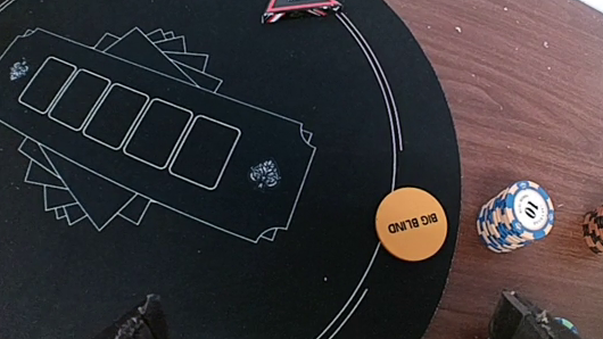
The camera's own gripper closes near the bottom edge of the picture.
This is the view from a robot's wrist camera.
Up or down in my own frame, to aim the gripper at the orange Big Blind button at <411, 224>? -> down
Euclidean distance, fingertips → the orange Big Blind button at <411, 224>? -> 15.1 centimeters
